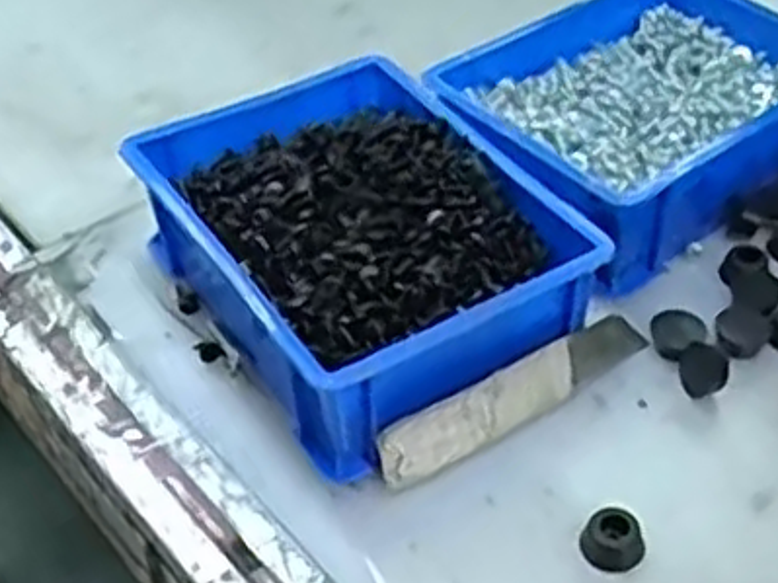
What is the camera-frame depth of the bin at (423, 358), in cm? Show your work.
Opposite edges: (128, 137), (374, 471)
Actual size across the line of sight: about 18.9 cm
Apparent size = sqrt((374 - 128)^2 + (471 - 137)^2) = 415 px
Focal length: about 1140 px
Distance from the camera = focal length * actual size / apparent size = 1140 * 18.9 / 415 = 51.9 cm
